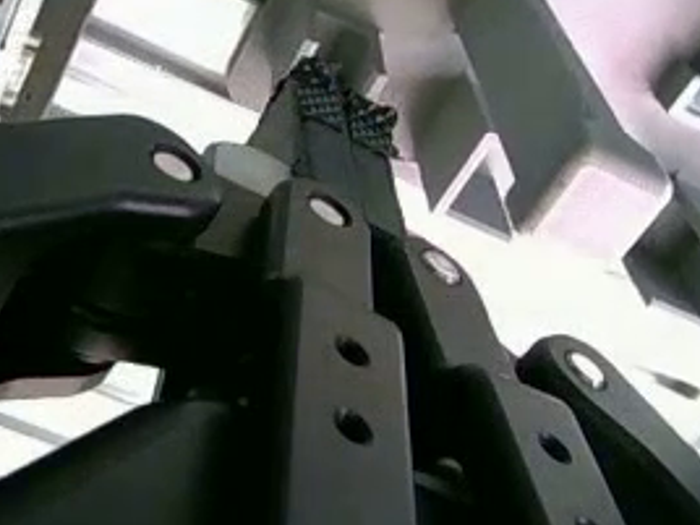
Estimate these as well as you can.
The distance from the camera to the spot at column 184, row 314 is 0.112 meters.
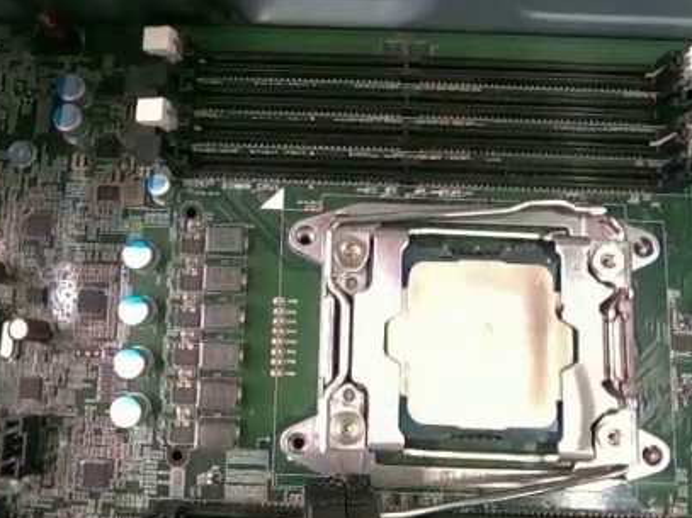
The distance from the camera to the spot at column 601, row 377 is 0.181 meters.
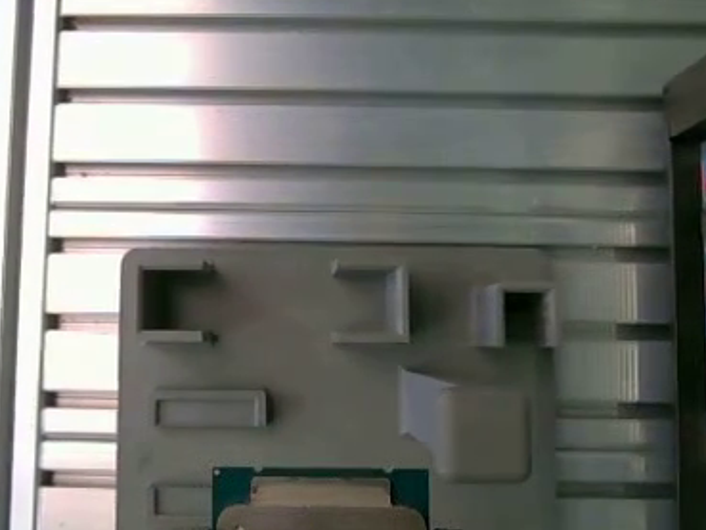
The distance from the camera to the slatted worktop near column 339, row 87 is 0.400 meters.
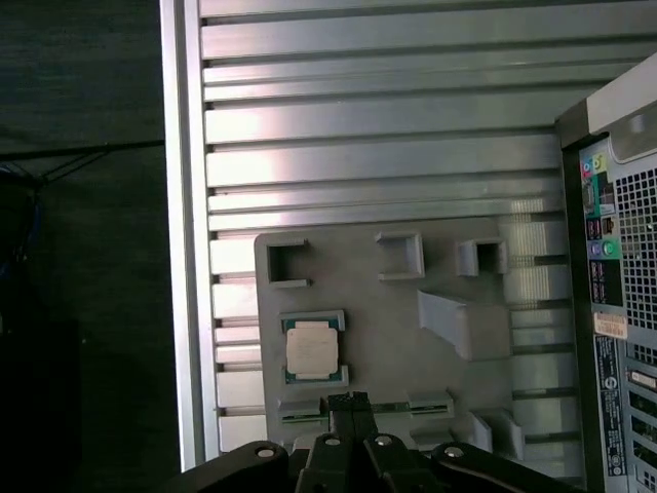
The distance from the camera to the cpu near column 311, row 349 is 0.344 meters.
